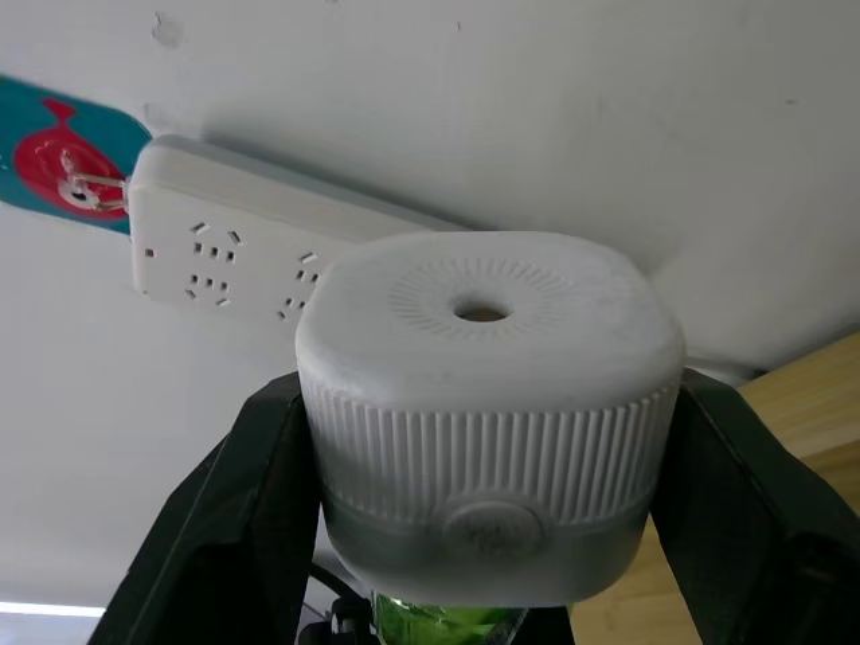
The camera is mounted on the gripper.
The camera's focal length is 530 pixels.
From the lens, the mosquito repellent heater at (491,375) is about 0.06 meters away.
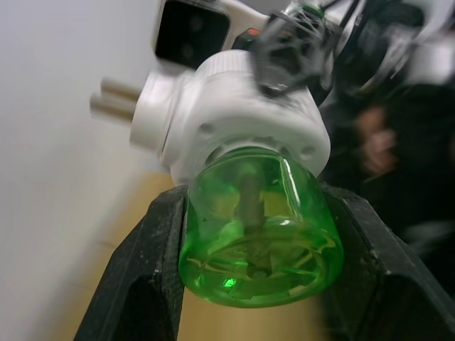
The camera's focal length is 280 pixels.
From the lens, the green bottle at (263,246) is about 0.07 meters away.
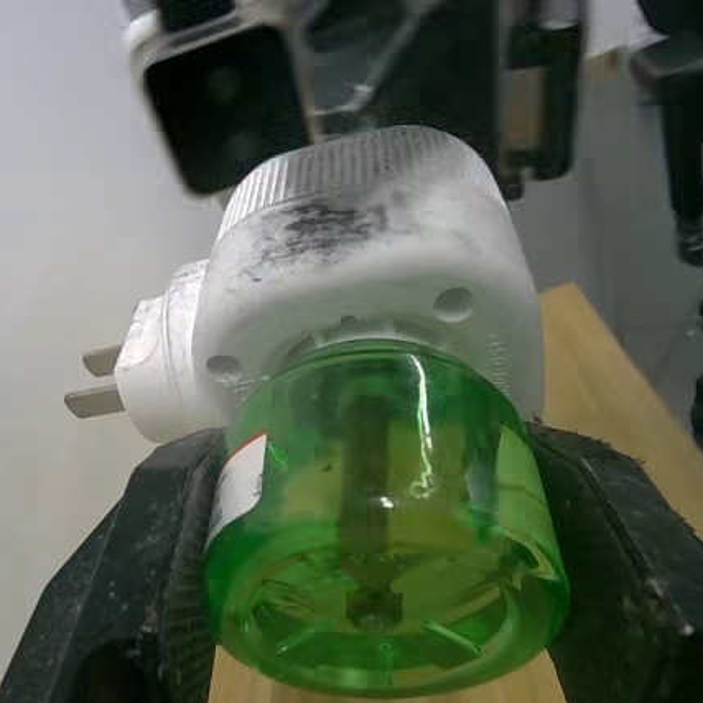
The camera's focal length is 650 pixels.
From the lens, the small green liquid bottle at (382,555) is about 0.07 meters away.
